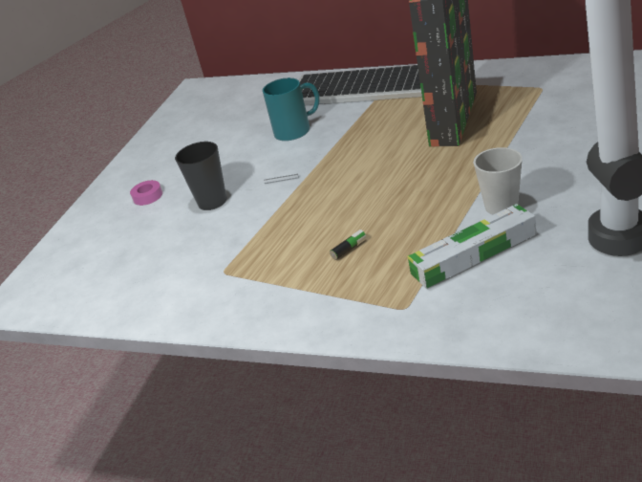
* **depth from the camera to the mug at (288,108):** 5.2 feet
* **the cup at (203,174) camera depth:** 4.7 feet
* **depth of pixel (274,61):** 6.7 feet
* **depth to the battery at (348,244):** 4.2 feet
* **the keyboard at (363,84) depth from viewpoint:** 5.7 feet
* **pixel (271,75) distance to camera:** 6.3 feet
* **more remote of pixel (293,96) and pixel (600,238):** pixel (293,96)
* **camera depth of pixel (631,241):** 3.7 feet
